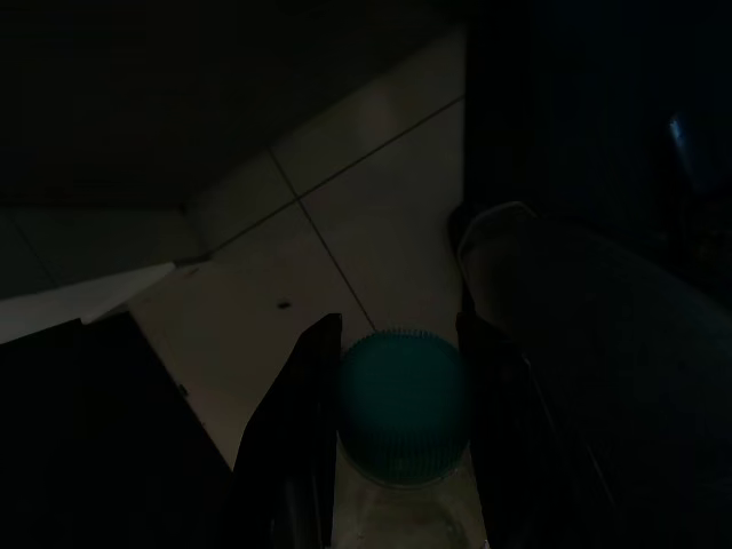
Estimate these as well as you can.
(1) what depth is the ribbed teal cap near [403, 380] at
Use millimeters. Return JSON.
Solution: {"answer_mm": 85}
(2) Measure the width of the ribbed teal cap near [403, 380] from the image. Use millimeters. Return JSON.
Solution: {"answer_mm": 24}
